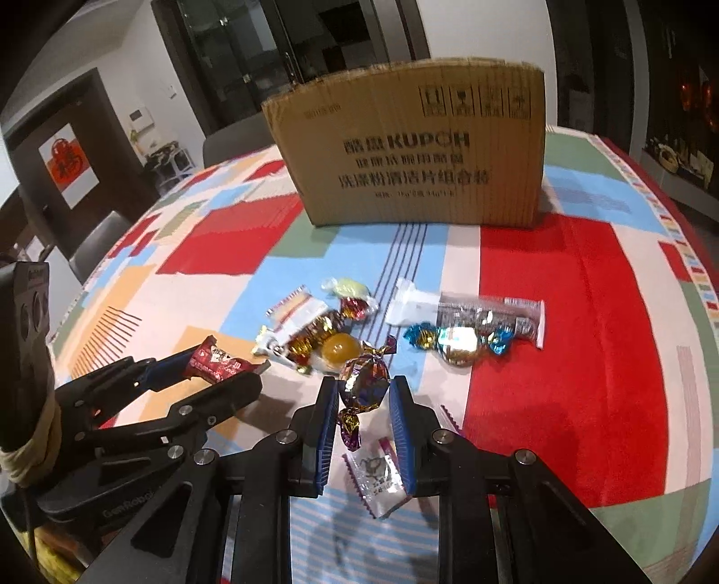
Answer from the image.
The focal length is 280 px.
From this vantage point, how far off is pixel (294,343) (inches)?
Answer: 7.2 inches
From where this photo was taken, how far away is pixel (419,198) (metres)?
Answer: 0.232 metres
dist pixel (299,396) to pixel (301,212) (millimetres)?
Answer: 244 millimetres
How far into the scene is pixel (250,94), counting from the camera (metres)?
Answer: 1.273 metres
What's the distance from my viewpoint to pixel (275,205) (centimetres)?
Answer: 37.4 centimetres
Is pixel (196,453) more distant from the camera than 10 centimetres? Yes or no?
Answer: no
